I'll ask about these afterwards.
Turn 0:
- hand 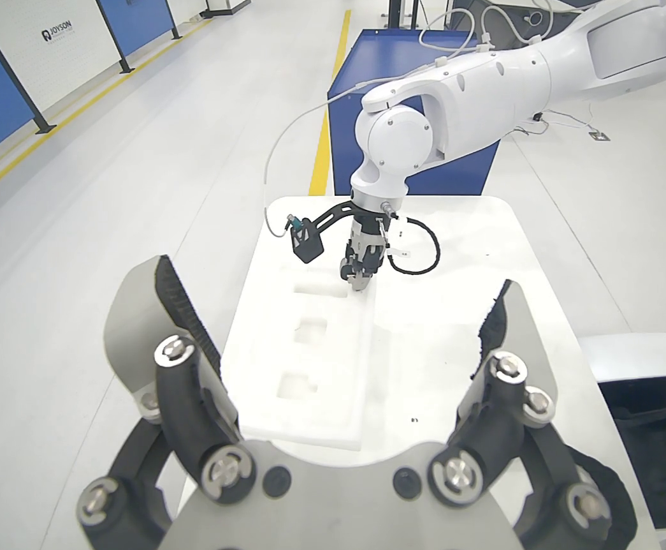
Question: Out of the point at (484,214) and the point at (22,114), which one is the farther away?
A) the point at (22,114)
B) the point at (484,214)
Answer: A) the point at (22,114)

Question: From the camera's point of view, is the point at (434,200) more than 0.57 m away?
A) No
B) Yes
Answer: B) Yes

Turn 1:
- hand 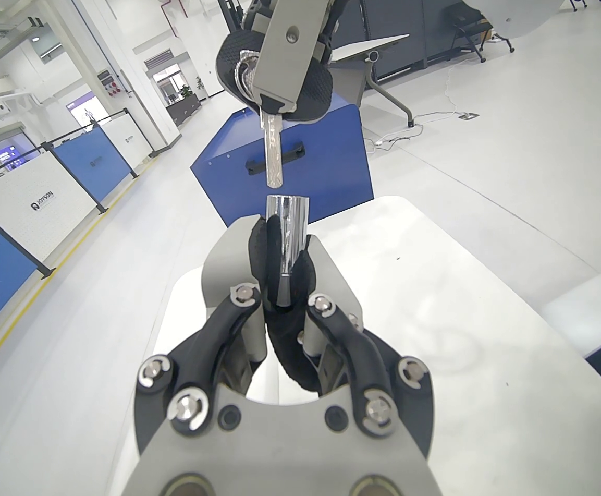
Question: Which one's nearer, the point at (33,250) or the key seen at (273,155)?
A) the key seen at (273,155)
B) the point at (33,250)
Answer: A) the key seen at (273,155)

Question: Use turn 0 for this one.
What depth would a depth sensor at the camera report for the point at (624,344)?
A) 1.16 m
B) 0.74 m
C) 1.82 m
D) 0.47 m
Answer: B) 0.74 m

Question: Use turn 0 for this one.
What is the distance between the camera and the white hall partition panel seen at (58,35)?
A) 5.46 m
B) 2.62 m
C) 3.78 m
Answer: B) 2.62 m

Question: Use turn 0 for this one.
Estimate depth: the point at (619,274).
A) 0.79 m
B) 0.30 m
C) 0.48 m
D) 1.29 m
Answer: D) 1.29 m

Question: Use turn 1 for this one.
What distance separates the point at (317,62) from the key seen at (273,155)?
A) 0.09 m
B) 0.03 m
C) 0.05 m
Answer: C) 0.05 m

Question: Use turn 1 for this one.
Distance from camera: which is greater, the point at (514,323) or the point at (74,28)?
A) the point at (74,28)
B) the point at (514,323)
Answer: A) the point at (74,28)

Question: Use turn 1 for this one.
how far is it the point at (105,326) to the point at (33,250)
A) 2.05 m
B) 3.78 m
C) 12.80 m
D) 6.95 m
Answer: A) 2.05 m

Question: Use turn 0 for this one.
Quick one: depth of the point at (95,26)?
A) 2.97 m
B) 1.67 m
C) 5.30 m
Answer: A) 2.97 m

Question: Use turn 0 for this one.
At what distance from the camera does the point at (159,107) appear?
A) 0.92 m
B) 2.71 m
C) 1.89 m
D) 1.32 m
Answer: B) 2.71 m

